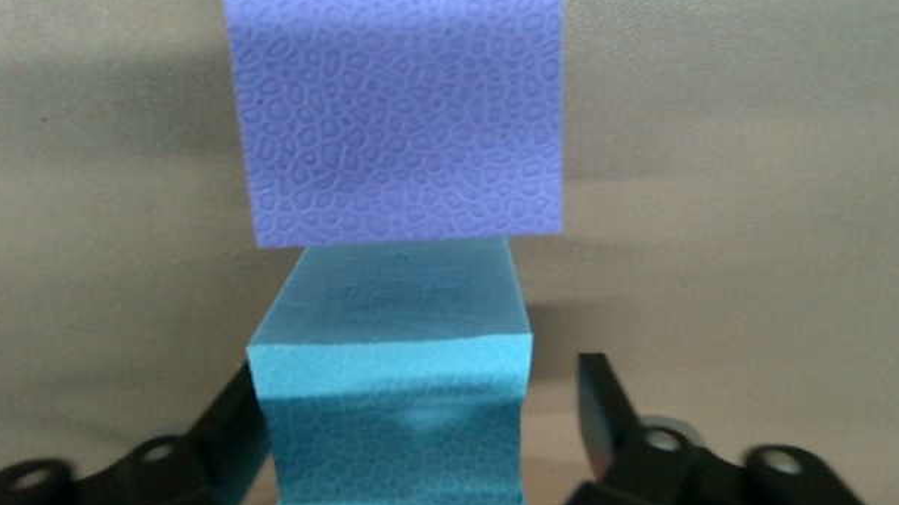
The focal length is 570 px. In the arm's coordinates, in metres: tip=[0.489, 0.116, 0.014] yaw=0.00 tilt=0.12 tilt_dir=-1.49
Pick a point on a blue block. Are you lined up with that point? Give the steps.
Blue block: at (390, 399)
Where the gripper would land: (429, 380)
Offset right in the image: about -0.005 m
Offset up in the image: about 0.024 m (measured parallel to the ground, though from here the point appears below the landing spot)
Image right, in the arm's axes = (cos(yaw), sin(yaw)) = (cos(0.00), sin(0.00)) = (1.000, 0.000)
Image up, in the arm's axes = (-sin(yaw), cos(yaw)) = (0.000, 1.000)
Move = offset right * image right + offset up * image up = -0.005 * (1.000, 0.000) + 0.024 * (0.000, 1.000) = (-0.005, 0.024) m
Target = tip + move = (0.489, 0.116) + (-0.005, 0.024) = (0.484, 0.140) m
Distance to move = sqrt((-0.005)^2 + 0.024^2) = 0.025 m
Lined up (within 0.02 m)? 0.025 >= 0.02, so no
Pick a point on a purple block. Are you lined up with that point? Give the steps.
Purple block: at (393, 76)
Where the gripper would land: (429, 380)
Offset right in the image: about -0.001 m
Offset up in the image: about 0.089 m
Image right, in the arm's axes = (cos(yaw), sin(yaw)) = (cos(0.00), sin(0.00)) = (1.000, 0.000)
Image up, in the arm's axes = (-sin(yaw), cos(yaw)) = (0.000, 1.000)
Move = offset right * image right + offset up * image up = -0.001 * (1.000, 0.000) + 0.089 * (0.000, 1.000) = (-0.001, 0.089) m
Target = tip + move = (0.489, 0.116) + (-0.001, 0.089) = (0.488, 0.205) m
Distance to move = sqrt((-0.001)^2 + 0.089^2) = 0.089 m
Lined up (within 0.02 m)? 0.089 >= 0.02, so no
